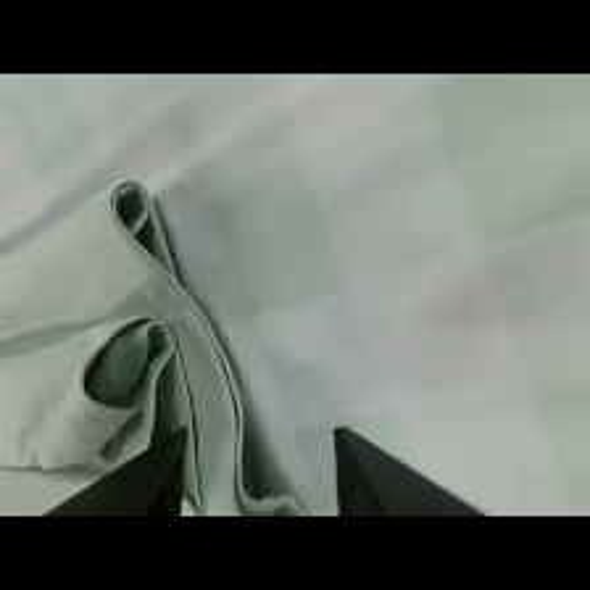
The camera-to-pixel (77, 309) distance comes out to 10 inches.
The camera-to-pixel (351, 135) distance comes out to 7 inches.
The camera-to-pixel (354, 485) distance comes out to 7 inches.
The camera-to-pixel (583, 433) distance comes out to 7 inches.
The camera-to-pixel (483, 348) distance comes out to 7 inches.
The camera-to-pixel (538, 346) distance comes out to 7 inches.
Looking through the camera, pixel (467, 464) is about 7 inches away.
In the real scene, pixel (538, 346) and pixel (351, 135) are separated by 3 inches, point to point.
